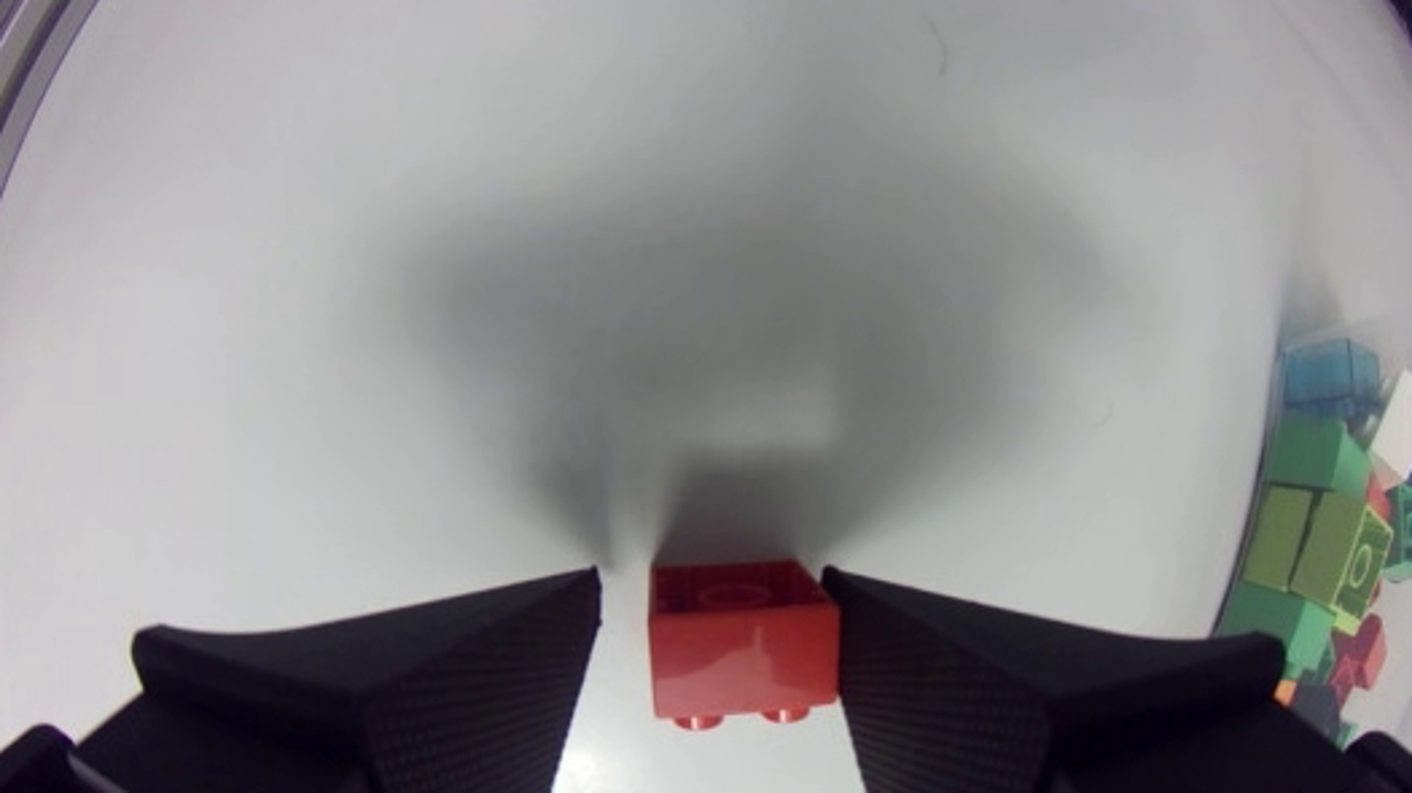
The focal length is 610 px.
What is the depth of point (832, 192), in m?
0.126
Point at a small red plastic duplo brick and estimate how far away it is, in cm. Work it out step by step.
Position in the image: (740, 654)
Edges: (648, 647), (837, 639)
Size in pixels = √((837 - 648)² + (647 - 639)²) = 189 px
Real size ≈ 3.4 cm
Depth = focal length × real size / size in pixels = 610 × 3.4 / 189 = 11.0 cm
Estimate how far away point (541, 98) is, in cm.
11.9
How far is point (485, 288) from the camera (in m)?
0.119
